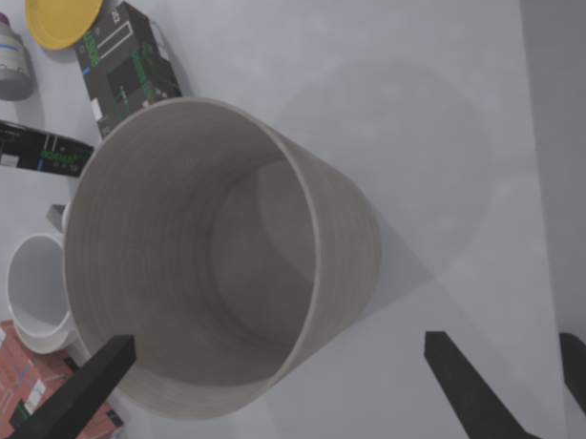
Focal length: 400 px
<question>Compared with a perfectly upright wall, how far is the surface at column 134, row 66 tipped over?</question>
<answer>roughly 90°</answer>
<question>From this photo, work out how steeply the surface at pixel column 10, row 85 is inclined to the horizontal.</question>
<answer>roughly 90°</answer>
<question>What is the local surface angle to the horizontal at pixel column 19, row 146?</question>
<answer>roughly 90°</answer>
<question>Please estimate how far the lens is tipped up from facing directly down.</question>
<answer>roughly 25°</answer>
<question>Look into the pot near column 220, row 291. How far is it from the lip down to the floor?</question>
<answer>roughly 0.152 m</answer>
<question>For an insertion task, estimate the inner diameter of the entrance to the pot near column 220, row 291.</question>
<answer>roughly 0.173 m</answer>
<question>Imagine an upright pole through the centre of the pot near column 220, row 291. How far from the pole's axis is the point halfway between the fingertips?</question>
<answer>roughly 0.095 m</answer>
